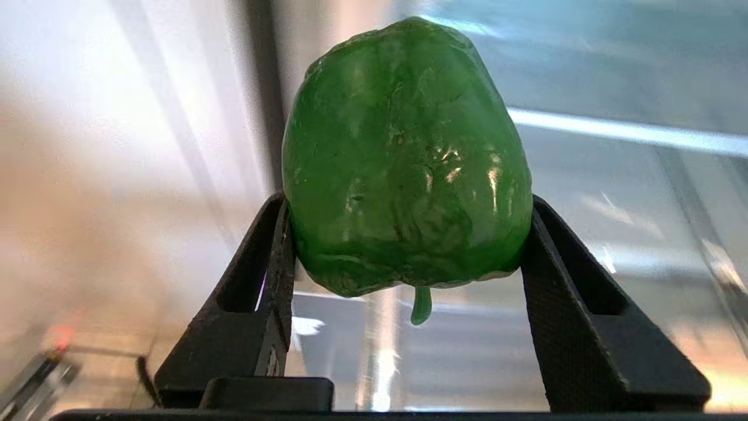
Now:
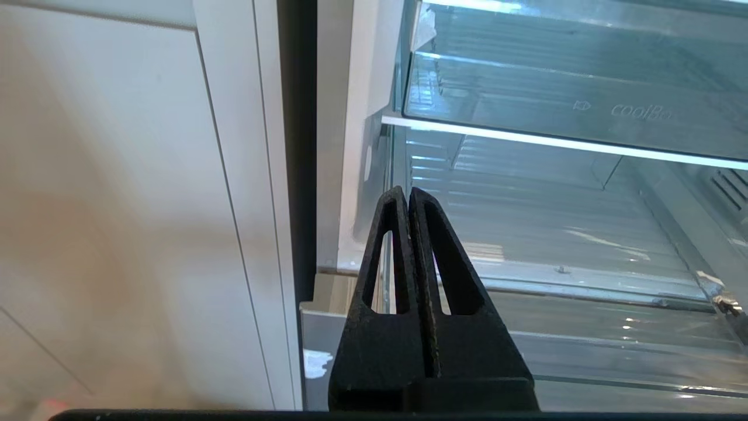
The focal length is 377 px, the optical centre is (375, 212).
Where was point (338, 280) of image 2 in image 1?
hidden
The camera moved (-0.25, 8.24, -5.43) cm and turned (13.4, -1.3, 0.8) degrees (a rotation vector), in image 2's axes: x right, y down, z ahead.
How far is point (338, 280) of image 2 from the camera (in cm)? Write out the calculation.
Match in image 1: hidden, so can't triangulate
Depth ≈ 46.2 cm
